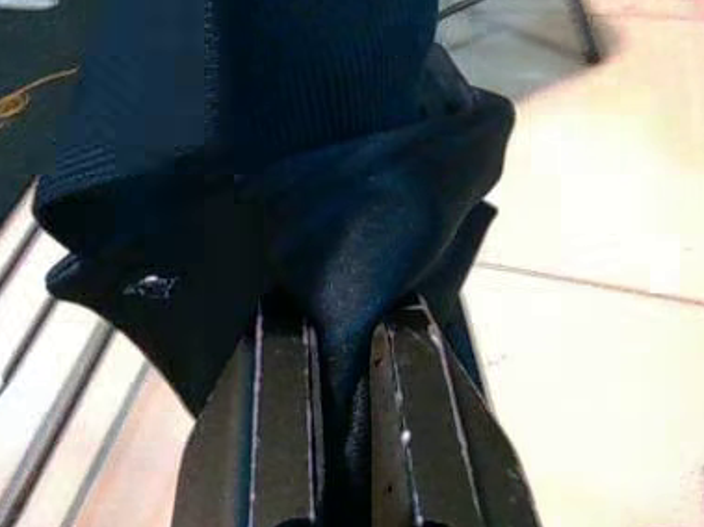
Input: How much more remote from the camera is pixel (166, 279) than pixel (244, 338) in inches?
Output: 1.1 inches
Input: Between pixel (166, 279) and pixel (84, 229), how far is it in inches?
Output: 0.6 inches
Input: For this image, determine the depth of pixel (257, 10). In inches, please.
Output: 3.7 inches
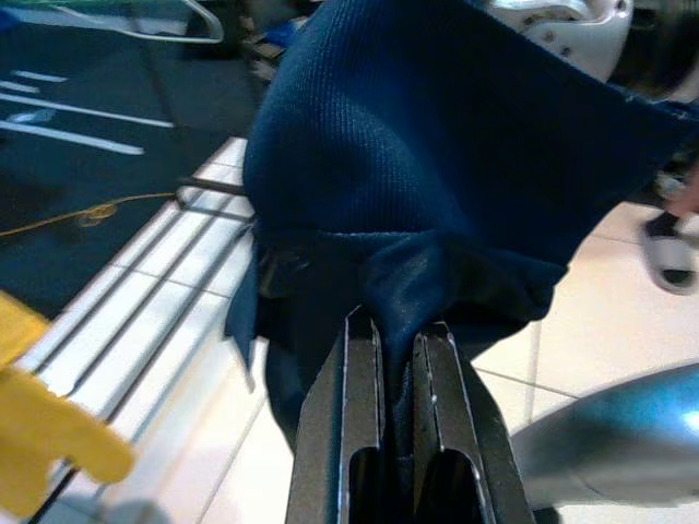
Input: How much more remote from the camera is pixel (90, 320) than pixel (380, 370) in inches?
Output: 40.0 inches
Input: Between pixel (415, 30) and pixel (367, 80), how far is it in inches?
Output: 0.6 inches
Input: For this image, determine the depth of pixel (583, 498). In inches, please.
Output: 15.7 inches
